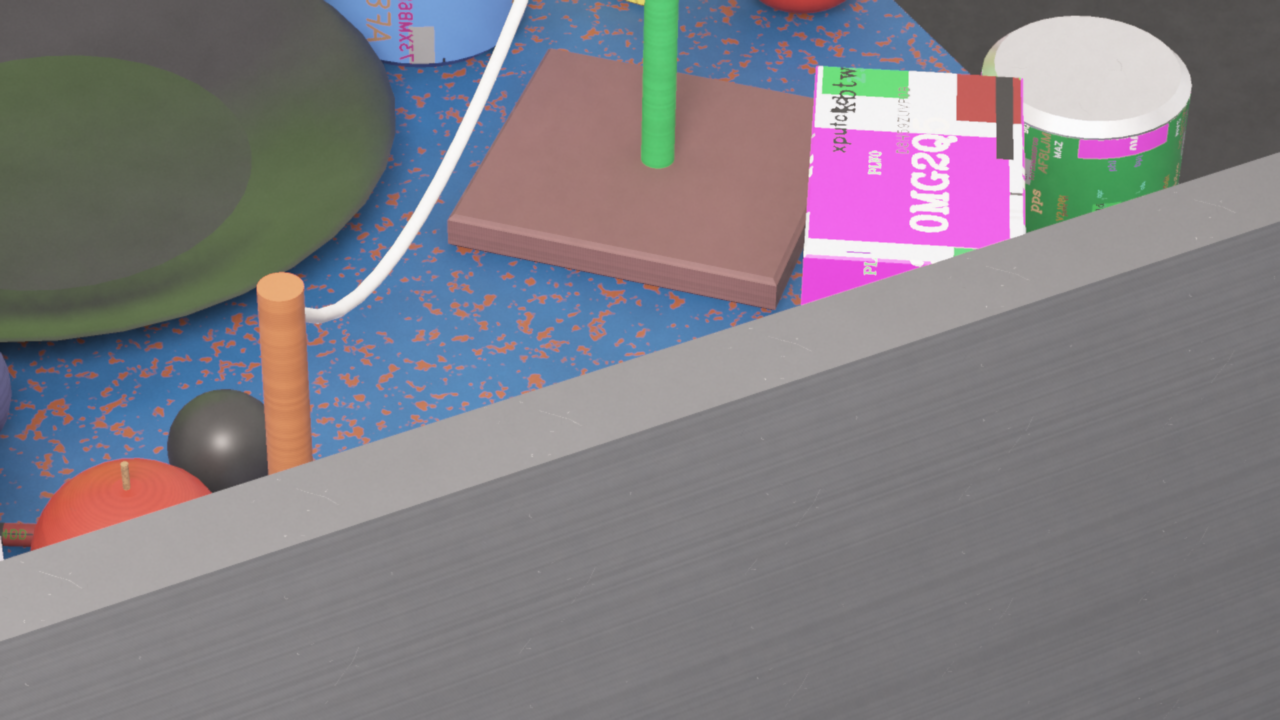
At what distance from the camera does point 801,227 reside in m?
1.36

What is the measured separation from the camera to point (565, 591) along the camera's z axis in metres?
0.70

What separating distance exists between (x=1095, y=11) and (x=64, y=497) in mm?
1620

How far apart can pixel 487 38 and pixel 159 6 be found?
13.5 cm

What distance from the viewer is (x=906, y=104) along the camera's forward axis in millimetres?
1156

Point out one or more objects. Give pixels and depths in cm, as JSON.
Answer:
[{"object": "ball", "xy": [220, 439], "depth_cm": 122.9}]

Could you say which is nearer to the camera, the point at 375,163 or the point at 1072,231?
the point at 1072,231

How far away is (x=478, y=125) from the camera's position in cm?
143.5

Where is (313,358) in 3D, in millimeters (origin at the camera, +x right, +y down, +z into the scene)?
(-119, -1, 1319)

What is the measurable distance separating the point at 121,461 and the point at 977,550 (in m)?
0.49

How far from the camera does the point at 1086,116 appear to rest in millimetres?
1255

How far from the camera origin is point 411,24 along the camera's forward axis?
1445 mm

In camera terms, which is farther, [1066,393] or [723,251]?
[723,251]

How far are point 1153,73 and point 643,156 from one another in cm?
21.4

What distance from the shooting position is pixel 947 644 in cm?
77.2

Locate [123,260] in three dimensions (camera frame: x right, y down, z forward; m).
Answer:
(-0.194, -0.037, 1.356)

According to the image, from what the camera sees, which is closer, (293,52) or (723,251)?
(723,251)

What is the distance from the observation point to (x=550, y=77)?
1435 millimetres
